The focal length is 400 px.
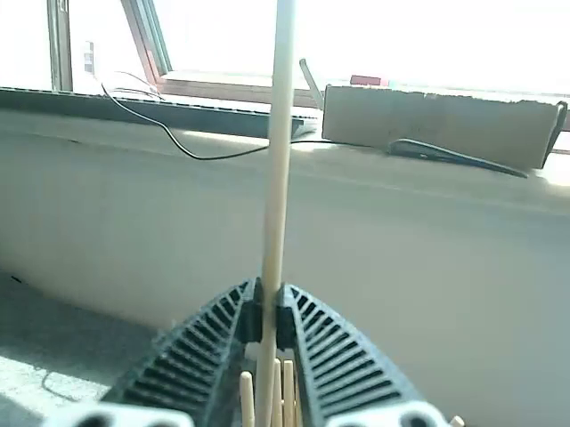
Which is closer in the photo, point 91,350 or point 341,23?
point 91,350

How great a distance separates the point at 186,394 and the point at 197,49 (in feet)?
2.962

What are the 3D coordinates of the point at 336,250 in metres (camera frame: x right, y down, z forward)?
(0.042, 0.038, 0.416)

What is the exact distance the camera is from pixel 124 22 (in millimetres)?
778

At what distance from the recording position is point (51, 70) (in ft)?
2.198

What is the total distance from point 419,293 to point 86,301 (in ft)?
1.541

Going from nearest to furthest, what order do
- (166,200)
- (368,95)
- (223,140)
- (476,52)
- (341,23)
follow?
(368,95) → (223,140) → (166,200) → (476,52) → (341,23)

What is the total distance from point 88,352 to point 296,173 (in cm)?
34.0

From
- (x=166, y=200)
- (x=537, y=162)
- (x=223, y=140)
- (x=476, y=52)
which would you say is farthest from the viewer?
(x=476, y=52)

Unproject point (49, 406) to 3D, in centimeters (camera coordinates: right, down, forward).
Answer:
(-24.5, 19.2, 39.9)

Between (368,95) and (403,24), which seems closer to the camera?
(368,95)

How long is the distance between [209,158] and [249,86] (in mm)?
519

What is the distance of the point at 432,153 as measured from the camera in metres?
0.334

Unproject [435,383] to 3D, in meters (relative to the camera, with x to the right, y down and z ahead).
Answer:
(0.145, 0.175, 0.415)

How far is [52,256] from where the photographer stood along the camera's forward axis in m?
0.590

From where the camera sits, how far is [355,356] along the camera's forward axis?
0.092 meters

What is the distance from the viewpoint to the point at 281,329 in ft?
0.384

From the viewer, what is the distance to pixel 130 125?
1.433ft

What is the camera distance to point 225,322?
10.8 cm

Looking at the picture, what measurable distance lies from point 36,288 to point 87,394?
11.09 inches

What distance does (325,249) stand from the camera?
42.0 centimetres

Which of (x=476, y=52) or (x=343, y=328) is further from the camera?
(x=476, y=52)

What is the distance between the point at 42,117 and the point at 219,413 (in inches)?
20.77
